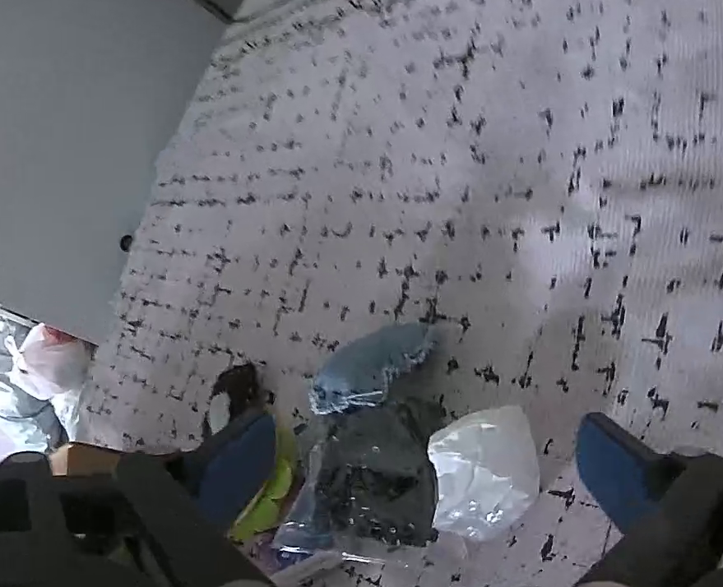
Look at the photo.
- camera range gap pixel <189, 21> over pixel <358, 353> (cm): 120.1
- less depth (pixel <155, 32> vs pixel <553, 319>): pixel <553, 319>
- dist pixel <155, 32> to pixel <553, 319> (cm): 148.0
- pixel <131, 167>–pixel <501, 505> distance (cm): 142.5
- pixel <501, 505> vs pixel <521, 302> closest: pixel <501, 505>
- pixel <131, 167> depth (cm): 143.0
